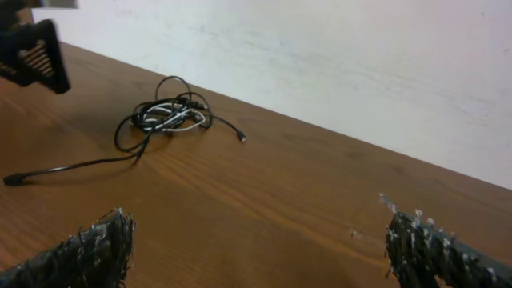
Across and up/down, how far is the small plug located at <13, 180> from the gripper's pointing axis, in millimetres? left 291 mm / down 99 mm
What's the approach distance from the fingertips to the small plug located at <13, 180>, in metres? roughly 0.19 m
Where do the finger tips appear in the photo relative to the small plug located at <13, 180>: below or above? below
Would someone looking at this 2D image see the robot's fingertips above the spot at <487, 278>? yes
